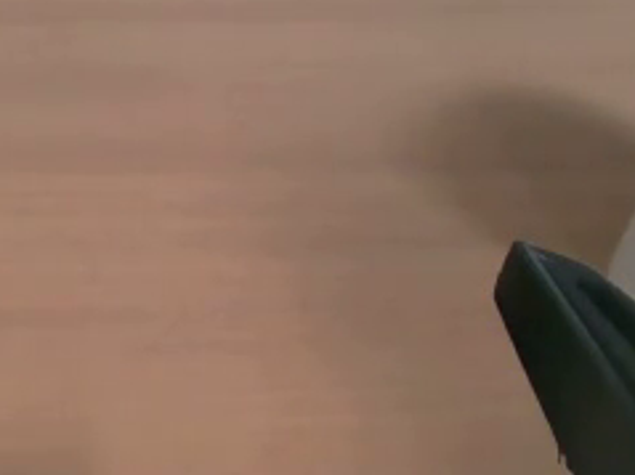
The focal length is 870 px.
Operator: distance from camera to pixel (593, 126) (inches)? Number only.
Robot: 25.8
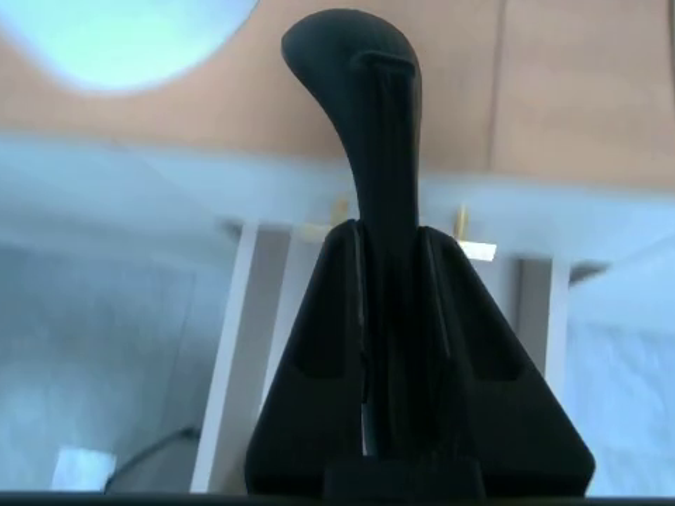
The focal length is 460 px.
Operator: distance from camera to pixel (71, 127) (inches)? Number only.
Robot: 11.5
